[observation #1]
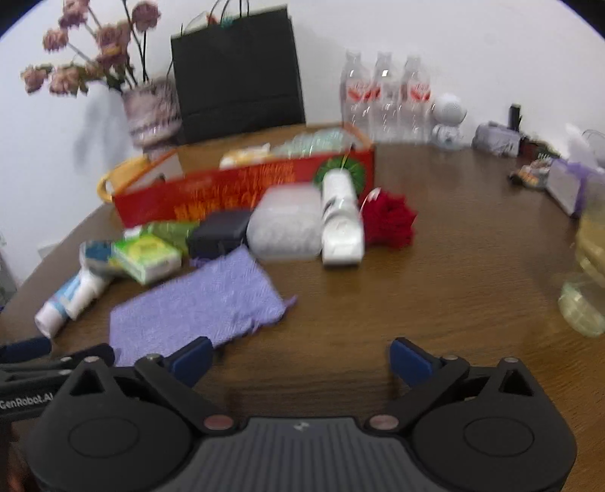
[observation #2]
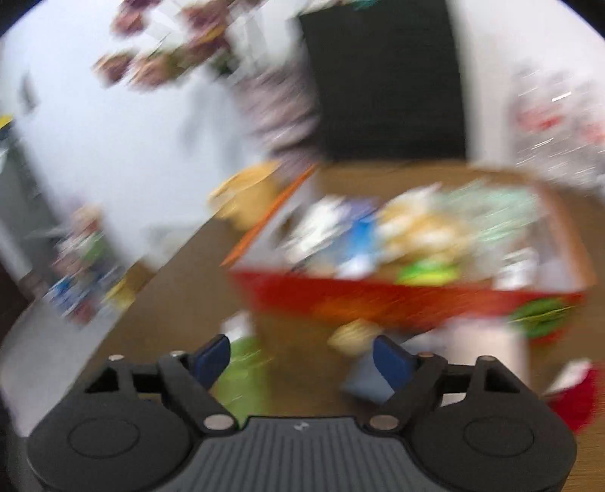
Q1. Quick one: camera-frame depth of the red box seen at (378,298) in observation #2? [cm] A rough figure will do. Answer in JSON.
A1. {"result_cm": 22}

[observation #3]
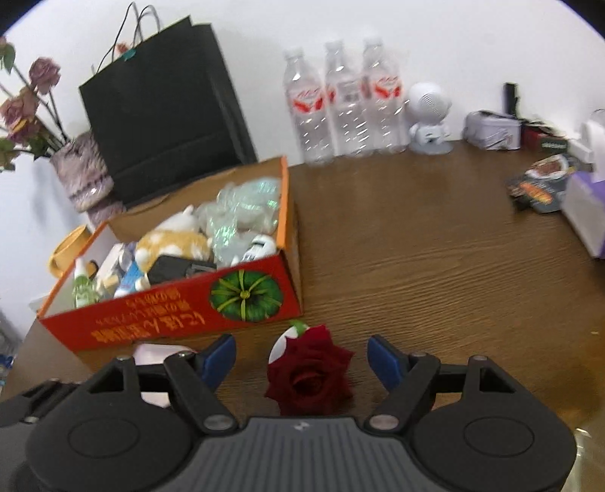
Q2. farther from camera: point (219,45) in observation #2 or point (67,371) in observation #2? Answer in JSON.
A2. {"result": "point (67,371) in observation #2"}

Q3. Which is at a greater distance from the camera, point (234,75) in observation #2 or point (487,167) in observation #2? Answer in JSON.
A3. {"result": "point (234,75) in observation #2"}

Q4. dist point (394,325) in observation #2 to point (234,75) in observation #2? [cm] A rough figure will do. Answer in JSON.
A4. {"result_cm": 48}

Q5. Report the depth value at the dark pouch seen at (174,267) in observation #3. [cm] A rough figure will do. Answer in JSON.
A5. {"result_cm": 22}

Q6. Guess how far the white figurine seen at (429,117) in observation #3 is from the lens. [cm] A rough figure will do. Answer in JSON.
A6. {"result_cm": 40}

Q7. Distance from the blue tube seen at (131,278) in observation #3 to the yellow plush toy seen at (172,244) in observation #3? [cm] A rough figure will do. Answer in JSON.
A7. {"result_cm": 9}

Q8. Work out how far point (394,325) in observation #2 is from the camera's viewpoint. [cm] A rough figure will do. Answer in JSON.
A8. {"result_cm": 24}

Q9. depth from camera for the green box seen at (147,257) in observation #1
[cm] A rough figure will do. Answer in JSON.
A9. {"result_cm": 23}

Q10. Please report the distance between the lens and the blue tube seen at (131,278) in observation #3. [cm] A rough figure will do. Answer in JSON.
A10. {"result_cm": 31}

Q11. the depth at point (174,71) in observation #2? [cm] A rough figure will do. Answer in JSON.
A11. {"result_cm": 35}

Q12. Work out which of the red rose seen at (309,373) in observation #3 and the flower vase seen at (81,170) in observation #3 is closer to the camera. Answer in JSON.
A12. {"result": "red rose"}

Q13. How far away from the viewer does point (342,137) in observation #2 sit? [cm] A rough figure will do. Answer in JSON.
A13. {"result_cm": 42}

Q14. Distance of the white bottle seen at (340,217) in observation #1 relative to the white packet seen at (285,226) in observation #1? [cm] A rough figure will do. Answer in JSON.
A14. {"result_cm": 5}

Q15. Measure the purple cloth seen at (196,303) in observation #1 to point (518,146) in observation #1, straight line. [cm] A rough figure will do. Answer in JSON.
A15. {"result_cm": 76}

